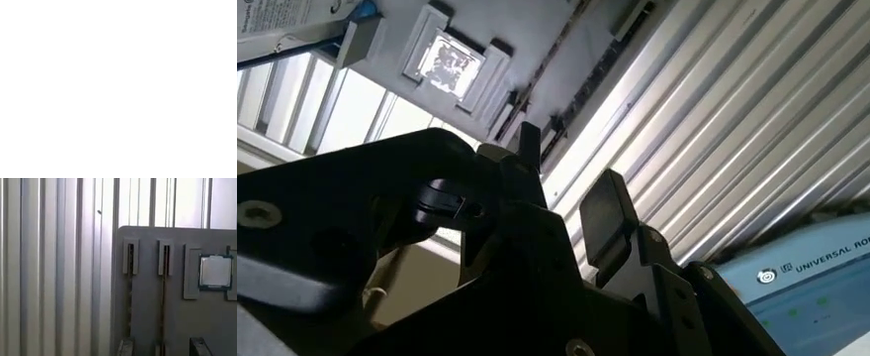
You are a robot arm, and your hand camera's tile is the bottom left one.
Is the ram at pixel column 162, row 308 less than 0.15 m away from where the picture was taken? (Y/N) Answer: N
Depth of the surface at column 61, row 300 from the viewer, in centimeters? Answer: 32.0 cm
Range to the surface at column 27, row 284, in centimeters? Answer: 32.1 cm
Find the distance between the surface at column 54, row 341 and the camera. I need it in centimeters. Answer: 32.3 cm
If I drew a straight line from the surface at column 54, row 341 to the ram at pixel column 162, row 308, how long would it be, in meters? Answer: 0.127 m
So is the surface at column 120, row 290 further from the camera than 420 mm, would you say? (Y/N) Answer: N
